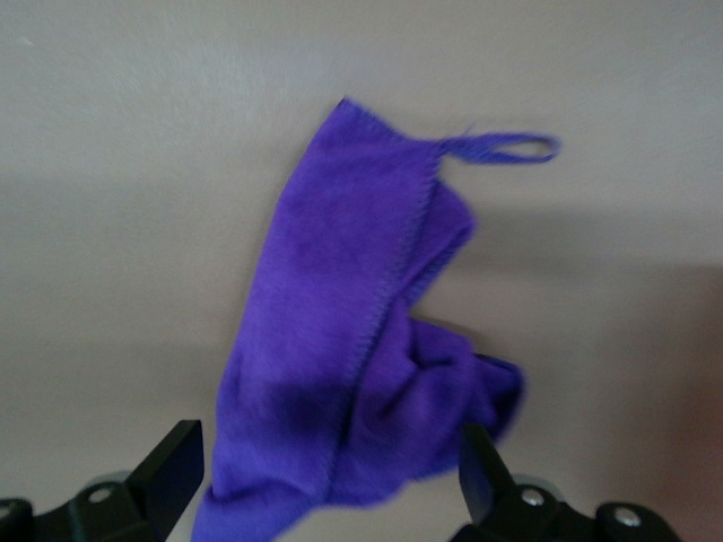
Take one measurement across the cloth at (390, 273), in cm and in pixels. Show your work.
Real size ≈ 16.7 cm
Opposite edges: (349, 504), (415, 141)
Apparent size = √((415 - 349)² + (504 - 141)²) = 369 px
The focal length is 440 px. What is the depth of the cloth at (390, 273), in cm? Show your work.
Distance from the camera = focal length · real size / apparent size = 440 · 16.7 / 369 = 19.9 cm
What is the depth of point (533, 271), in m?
0.204
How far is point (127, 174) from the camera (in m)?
0.196
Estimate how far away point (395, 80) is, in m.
0.185
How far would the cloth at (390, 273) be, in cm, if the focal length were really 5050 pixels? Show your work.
Distance from the camera = focal length · real size / apparent size = 5050 · 16.7 / 369 = 228.6 cm
